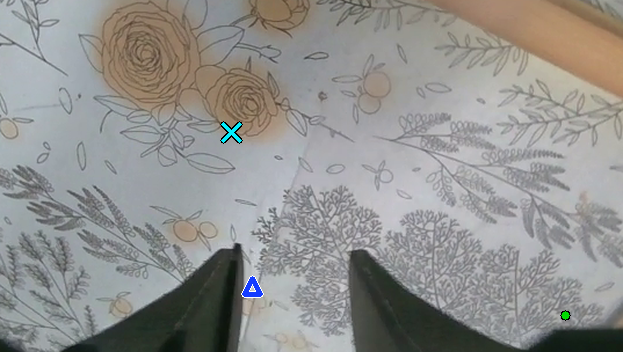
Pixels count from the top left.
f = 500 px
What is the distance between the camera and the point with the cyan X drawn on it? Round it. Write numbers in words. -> twenty centimetres
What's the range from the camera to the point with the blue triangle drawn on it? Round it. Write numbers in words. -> twenty-three centimetres
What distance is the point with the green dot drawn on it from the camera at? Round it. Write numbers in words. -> twenty-one centimetres
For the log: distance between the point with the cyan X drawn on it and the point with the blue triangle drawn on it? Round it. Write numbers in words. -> seven centimetres
